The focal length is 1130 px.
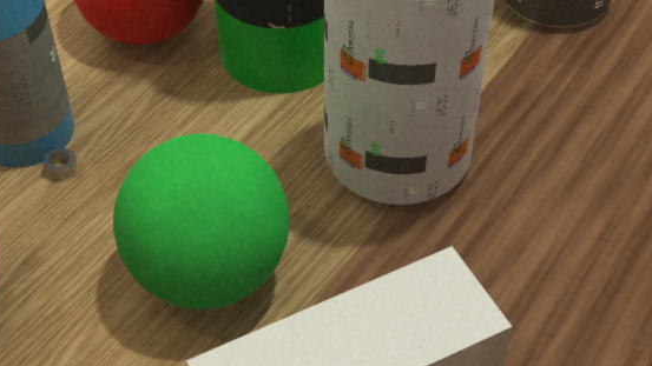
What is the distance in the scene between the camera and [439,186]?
46.5 cm

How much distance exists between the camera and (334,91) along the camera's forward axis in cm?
44.0

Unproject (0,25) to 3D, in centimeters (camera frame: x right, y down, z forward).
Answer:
(-12.5, -6.1, 43.0)

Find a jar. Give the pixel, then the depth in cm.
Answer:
(406, 34), 39.6 cm

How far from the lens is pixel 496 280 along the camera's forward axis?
1.479ft

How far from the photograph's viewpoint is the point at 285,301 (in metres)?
0.445

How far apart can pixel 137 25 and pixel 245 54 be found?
5.1 cm

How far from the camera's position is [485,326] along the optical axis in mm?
388

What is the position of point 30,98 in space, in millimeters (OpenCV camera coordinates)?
(-122, -35, 463)

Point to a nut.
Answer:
[57, 158]

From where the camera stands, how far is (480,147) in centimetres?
49.6

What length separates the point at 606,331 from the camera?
43.6 cm

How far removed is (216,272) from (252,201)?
0.028 metres

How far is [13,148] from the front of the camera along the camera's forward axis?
48.1 cm

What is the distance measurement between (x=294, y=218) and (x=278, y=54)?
77mm
